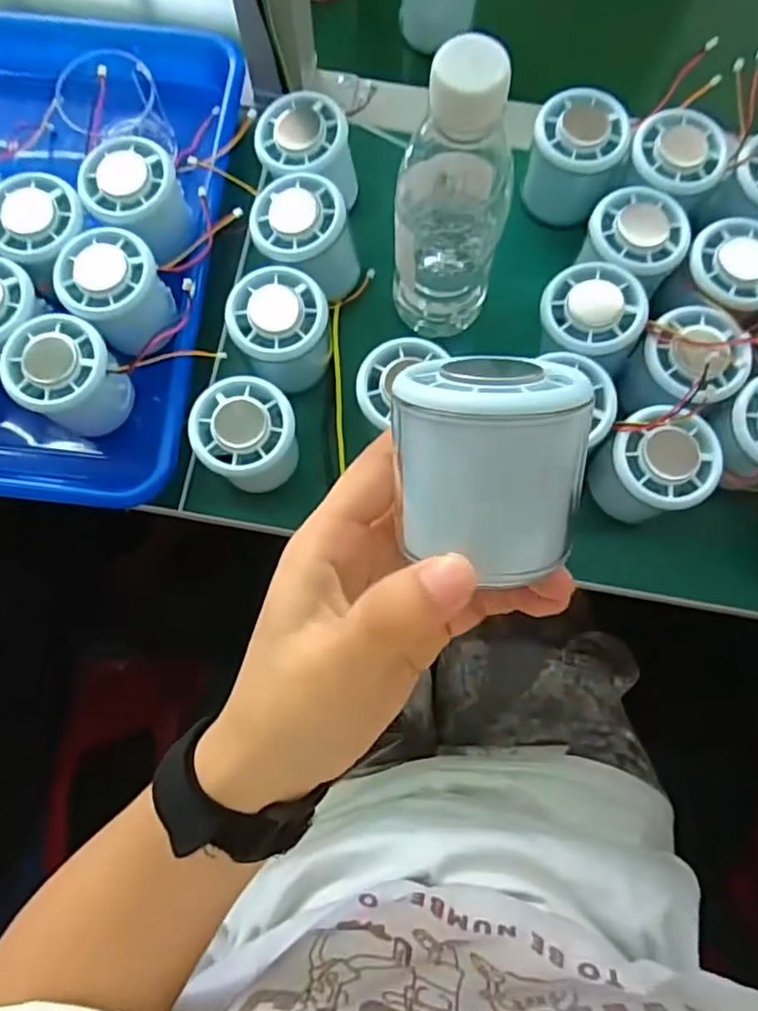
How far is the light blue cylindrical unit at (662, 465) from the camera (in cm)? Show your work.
Endpoints: (588, 465), (723, 465)
Actual span ≈ 7.7 cm
Apparent span = 723 − 588 = 135 px
Focal length ≈ 630 px
Depth = focal length × actual span ÷ apparent span = 630 × 7.7 ÷ 135 = 35.9 cm
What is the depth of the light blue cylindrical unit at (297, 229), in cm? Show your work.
Endpoints: (327, 179), (327, 300)
Actual span ≈ 7.5 cm
Apparent span = 300 − 179 = 121 px
Depth = focal length × actual span ÷ apparent span = 630 × 7.5 ÷ 121 = 39.0 cm
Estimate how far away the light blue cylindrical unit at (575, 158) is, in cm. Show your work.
Endpoints: (574, 88), (574, 225)
Actual span ≈ 8.9 cm
Apparent span = 225 − 88 = 137 px
Depth = focal length × actual span ÷ apparent span = 630 × 8.9 ÷ 137 = 40.9 cm
